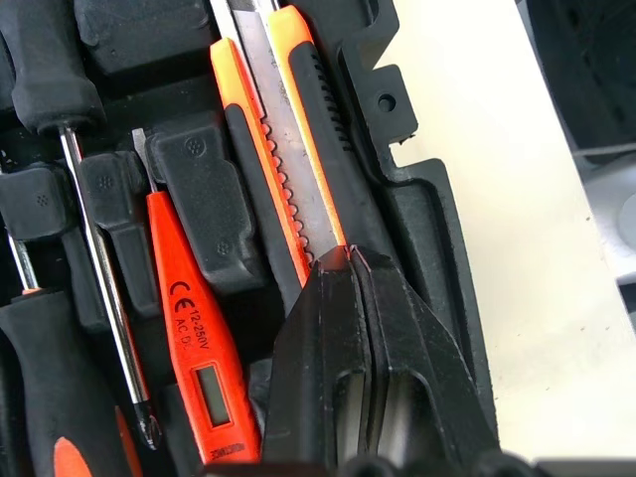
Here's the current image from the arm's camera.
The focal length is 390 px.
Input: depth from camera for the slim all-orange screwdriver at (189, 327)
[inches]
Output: 4 in or so.
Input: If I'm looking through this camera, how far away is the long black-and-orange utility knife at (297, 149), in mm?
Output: Approximately 107 mm.
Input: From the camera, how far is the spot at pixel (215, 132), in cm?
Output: About 10 cm from the camera.
